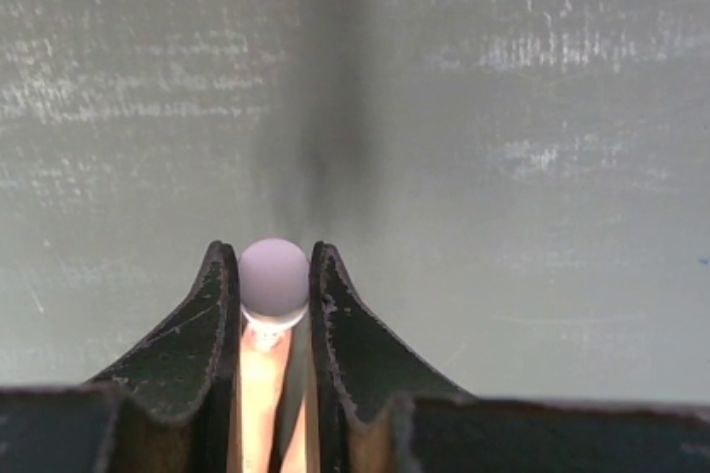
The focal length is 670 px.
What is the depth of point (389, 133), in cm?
16.1
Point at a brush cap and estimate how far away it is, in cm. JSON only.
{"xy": [274, 278], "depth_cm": 11.9}
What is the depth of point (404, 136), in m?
0.161
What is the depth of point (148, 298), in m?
0.194
